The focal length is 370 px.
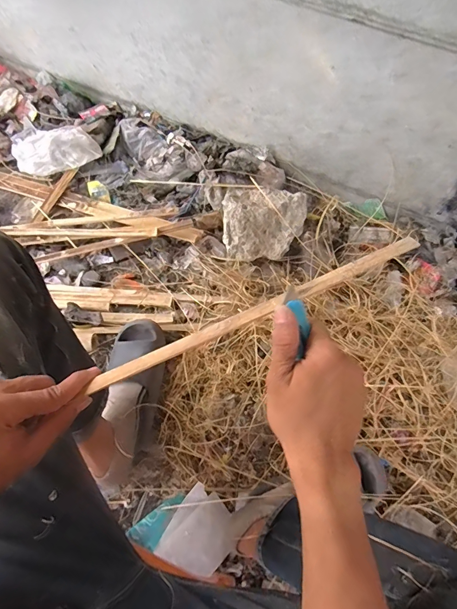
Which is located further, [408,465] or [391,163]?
[391,163]

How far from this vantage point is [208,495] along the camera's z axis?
71.0cm

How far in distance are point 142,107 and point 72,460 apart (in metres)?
1.08

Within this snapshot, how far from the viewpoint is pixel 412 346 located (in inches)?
34.60

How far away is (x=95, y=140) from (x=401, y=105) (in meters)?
0.87

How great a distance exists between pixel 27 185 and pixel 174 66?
529mm

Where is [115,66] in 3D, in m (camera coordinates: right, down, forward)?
(-0.329, -0.696, 1.076)

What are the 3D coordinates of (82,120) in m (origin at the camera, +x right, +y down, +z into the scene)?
(-0.462, -0.581, 1.164)

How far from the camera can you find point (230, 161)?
105.1 centimetres

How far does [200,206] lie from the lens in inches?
41.55

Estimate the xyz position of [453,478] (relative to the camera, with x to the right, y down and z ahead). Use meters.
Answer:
(0.448, 0.347, 0.720)

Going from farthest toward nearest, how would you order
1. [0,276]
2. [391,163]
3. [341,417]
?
[391,163]
[0,276]
[341,417]

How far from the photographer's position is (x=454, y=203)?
93.5 centimetres

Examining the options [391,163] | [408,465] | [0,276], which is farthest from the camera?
[391,163]

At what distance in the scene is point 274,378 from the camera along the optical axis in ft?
1.01

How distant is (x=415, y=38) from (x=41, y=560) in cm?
102.5

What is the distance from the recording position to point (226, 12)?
2.732 feet

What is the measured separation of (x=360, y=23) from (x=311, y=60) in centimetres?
12.3

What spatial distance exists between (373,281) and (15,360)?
0.84m

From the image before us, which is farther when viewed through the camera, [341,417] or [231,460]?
[231,460]

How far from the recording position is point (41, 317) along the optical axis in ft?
1.55

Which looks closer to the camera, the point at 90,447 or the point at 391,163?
the point at 90,447

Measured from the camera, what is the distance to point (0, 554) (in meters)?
0.39
